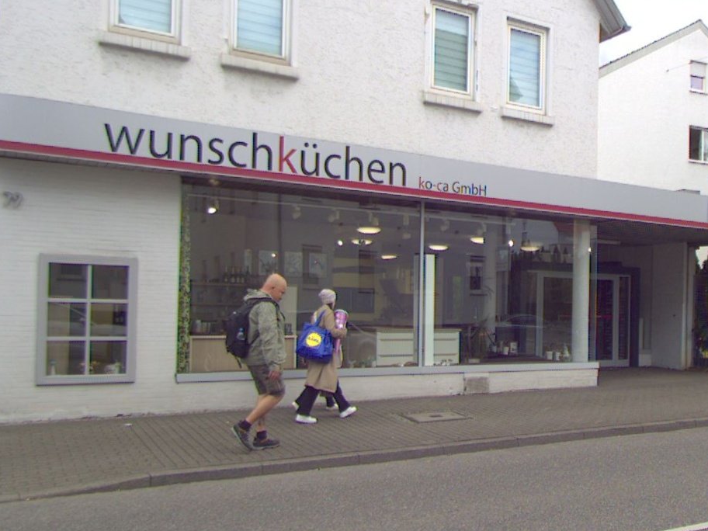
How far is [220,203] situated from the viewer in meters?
14.4

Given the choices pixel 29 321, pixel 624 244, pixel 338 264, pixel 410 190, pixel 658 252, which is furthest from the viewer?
pixel 338 264

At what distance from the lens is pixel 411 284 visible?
1206 cm

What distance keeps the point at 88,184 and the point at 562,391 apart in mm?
7164

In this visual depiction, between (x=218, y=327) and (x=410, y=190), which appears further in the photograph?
(x=410, y=190)

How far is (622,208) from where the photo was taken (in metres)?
12.7

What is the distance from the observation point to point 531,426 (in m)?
8.90

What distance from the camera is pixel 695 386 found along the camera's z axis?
1234cm

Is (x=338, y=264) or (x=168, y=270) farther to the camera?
(x=338, y=264)

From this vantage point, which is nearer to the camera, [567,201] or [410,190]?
[410,190]

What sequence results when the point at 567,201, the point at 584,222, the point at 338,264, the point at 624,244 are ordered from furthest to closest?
1. the point at 338,264
2. the point at 624,244
3. the point at 584,222
4. the point at 567,201

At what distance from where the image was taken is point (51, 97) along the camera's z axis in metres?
9.28

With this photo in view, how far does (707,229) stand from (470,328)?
539cm

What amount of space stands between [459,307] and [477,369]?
14.0 ft

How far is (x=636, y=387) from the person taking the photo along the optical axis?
12.1 m

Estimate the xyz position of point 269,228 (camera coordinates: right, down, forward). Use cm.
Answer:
(-165, -71, 1610)

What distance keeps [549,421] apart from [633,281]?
9250mm

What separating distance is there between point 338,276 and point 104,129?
11.5m

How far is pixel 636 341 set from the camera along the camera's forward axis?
58.4 ft

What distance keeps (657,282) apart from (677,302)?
79 cm

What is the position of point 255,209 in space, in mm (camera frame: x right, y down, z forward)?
(-1917, -1066, 15956)

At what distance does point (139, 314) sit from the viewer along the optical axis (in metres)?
10.1

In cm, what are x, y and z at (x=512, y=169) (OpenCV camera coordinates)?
(251, -145, 1187)
